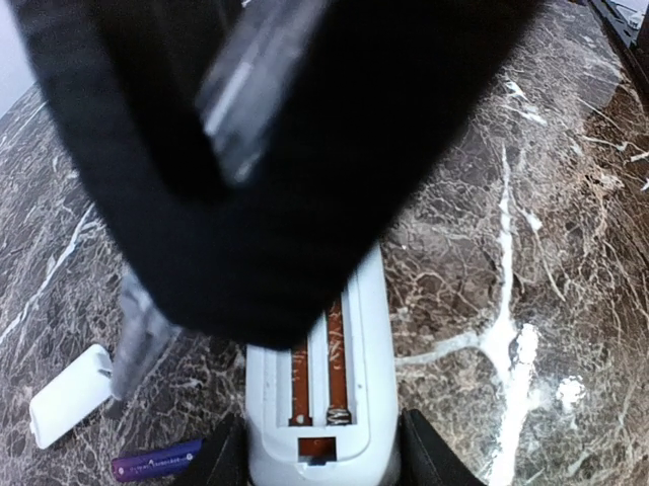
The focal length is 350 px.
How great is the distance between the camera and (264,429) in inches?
3.28

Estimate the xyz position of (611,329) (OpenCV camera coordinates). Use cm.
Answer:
(11.9, 3.4, 10.1)

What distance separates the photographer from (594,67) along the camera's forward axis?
0.618 ft

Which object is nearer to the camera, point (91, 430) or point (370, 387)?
point (370, 387)

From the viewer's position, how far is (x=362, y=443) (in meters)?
0.079

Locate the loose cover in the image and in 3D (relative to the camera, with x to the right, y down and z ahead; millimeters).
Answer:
[67, 396], at (-108, 66, 115)

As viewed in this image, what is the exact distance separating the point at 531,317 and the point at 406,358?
52mm

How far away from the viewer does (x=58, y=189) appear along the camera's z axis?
0.198 metres

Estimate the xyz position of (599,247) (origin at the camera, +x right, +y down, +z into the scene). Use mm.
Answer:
(127, 1, 120)

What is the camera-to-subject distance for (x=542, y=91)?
0.177 m

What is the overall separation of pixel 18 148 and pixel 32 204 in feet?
0.422

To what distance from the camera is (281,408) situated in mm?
88

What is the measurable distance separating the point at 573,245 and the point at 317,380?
122 mm

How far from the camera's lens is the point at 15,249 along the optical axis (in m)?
0.177

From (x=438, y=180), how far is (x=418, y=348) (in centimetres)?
7.8

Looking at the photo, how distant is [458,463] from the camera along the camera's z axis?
0.061 metres

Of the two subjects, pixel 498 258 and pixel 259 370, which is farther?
pixel 498 258

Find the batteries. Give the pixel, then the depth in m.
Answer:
(158, 464), 0.097 m

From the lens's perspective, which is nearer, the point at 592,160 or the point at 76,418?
the point at 76,418
